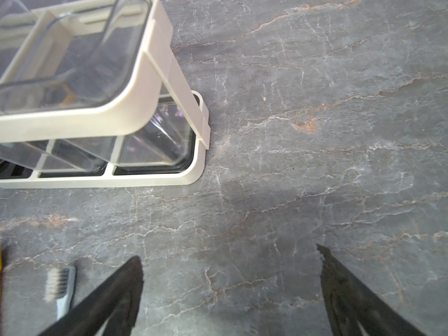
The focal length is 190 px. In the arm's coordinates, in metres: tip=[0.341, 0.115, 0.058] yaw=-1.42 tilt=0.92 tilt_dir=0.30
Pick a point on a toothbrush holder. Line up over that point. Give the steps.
Toothbrush holder: at (159, 81)
Spot straight below the gripper: (243, 265)
Offset right in the image ≈ -0.031 m
Offset up in the image ≈ 0.081 m
Image right, in the arm's axes = (cos(yaw), sin(yaw)) = (cos(-1.42), sin(-1.42)) = (0.150, -0.989)
Image up, in the arm's axes = (-sin(yaw), cos(yaw)) = (0.989, 0.150)
Move = offset right × image right + offset up × image up = -0.031 × (0.150, -0.989) + 0.081 × (0.989, 0.150) = (0.075, 0.043) m
Target = tip + move = (0.341, 0.115) + (0.075, 0.043) = (0.416, 0.158) m
Distance to move = √(0.075² + 0.043²) = 0.086 m
Lined up to begin with (within 0.02 m)? 0.086 ≥ 0.02, so no
